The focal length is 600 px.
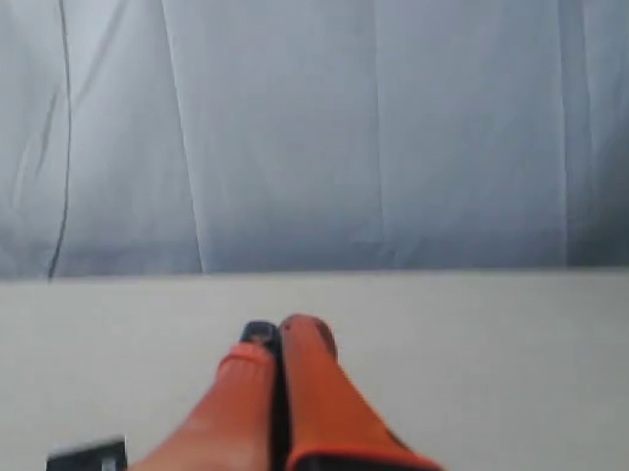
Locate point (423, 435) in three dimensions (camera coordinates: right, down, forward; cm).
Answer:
(8.2, 15.0, 46.7)

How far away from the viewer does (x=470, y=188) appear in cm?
74.3

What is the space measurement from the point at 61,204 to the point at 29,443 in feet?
1.300

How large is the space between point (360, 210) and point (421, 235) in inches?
3.29

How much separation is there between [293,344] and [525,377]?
47.3 centimetres

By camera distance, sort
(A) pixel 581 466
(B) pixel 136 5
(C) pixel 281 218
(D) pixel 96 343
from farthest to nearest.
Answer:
(C) pixel 281 218 > (B) pixel 136 5 > (D) pixel 96 343 > (A) pixel 581 466

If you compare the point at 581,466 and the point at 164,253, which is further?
the point at 164,253

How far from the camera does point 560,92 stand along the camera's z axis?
2.294 ft

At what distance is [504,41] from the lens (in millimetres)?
681

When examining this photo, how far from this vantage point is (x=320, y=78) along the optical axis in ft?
2.313

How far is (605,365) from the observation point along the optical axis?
54.2 cm

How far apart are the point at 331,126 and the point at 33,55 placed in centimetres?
38.0

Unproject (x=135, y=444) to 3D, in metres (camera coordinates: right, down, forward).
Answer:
(-0.138, 0.161, 0.466)

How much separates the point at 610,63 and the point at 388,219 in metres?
0.305

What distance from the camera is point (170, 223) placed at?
785 millimetres

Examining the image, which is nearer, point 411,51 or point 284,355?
point 284,355

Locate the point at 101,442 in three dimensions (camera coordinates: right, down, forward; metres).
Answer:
(-0.166, 0.161, 0.470)

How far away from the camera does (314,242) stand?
2.559 feet

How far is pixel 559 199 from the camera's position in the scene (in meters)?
0.743

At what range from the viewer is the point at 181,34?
0.696 m

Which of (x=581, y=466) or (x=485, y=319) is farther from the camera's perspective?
(x=485, y=319)

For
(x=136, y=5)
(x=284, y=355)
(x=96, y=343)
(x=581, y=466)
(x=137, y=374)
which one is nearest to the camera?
(x=284, y=355)

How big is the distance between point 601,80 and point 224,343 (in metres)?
0.512
